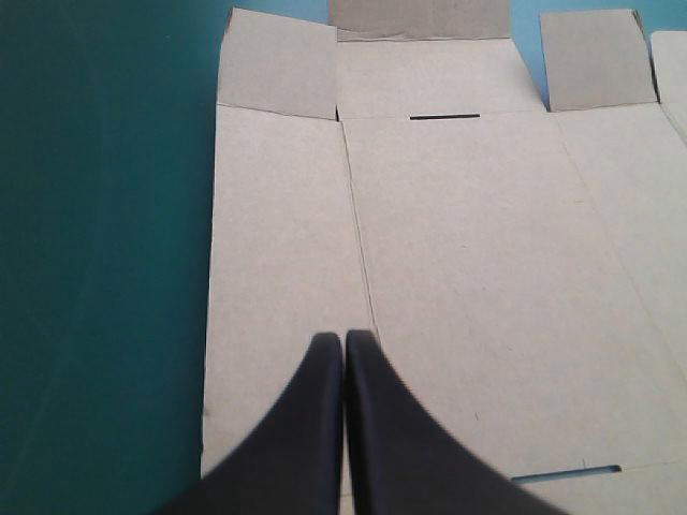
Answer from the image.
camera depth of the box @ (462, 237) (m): 0.35
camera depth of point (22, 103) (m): 0.39
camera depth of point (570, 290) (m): 0.33
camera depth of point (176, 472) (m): 0.26
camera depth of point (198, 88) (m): 0.42
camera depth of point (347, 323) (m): 0.31
